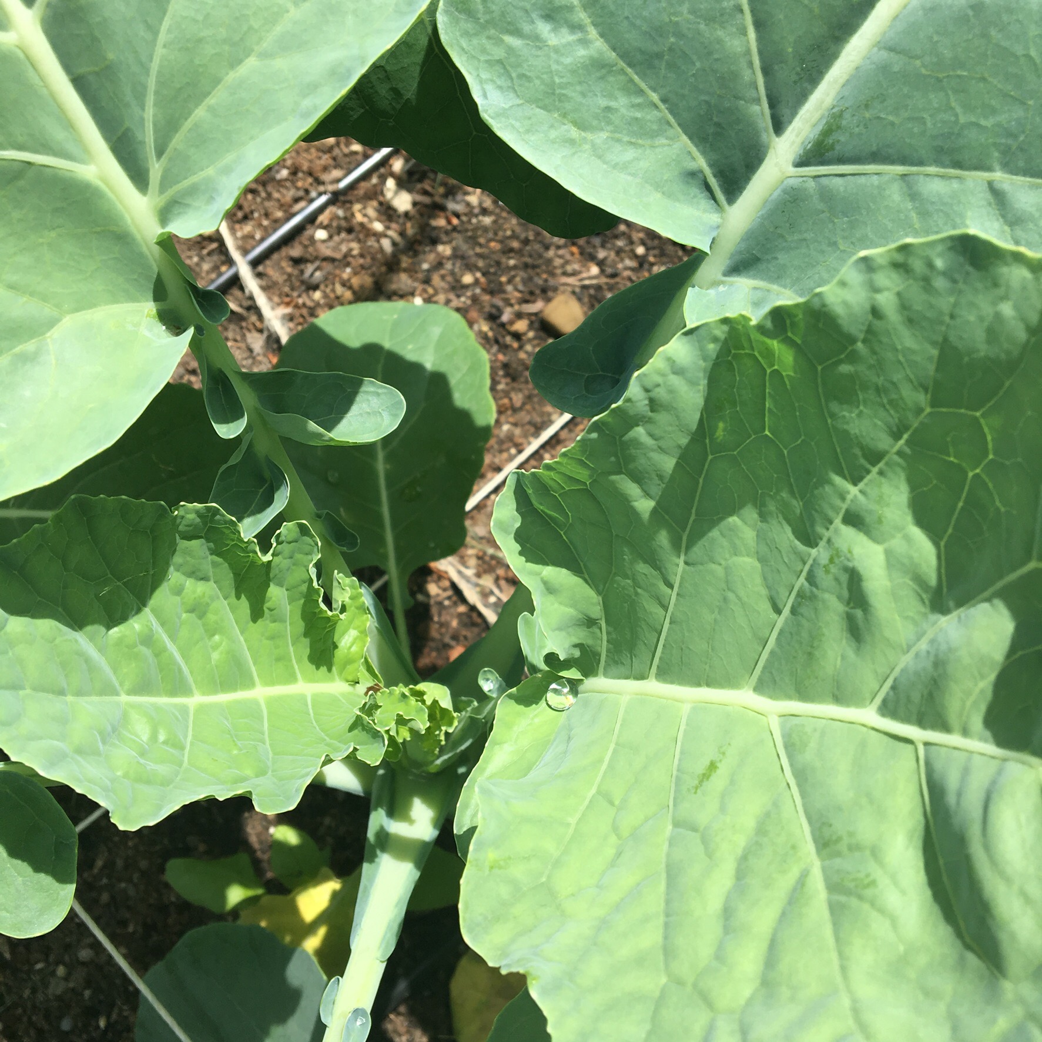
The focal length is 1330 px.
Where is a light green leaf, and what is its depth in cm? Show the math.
Position in the image: (425, 443)
Endpoints: (396, 305), (402, 597)
Apparent size = √((402 - 396)² + (597 - 305)²) = 292 px
Real size ≈ 12.1 cm
Distance from the camera = focal length × real size / apparent size = 1330 × 12.1 / 292 = 55.1 cm
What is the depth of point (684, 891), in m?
0.375
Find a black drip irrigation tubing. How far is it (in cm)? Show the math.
Position in the image: (302, 219)
Endpoints: (206, 288), (394, 148)
Apparent size = √((394 - 206)² + (288 - 148)²) = 234 px
Real size ≈ 10.9 cm
Distance from the camera = focal length × real size / apparent size = 1330 × 10.9 / 234 = 62.0 cm
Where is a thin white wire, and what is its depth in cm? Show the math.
Position in the image: (518, 461)
Endpoints: (466, 509), (570, 412)
Apparent size = √((570 - 466)² + (509 - 412)²) = 142 px
Real size ≈ 6.5 cm
Distance from the camera = focal length × real size / apparent size = 1330 × 6.5 / 142 = 60.9 cm
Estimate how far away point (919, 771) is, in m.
0.365
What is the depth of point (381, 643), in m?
0.491
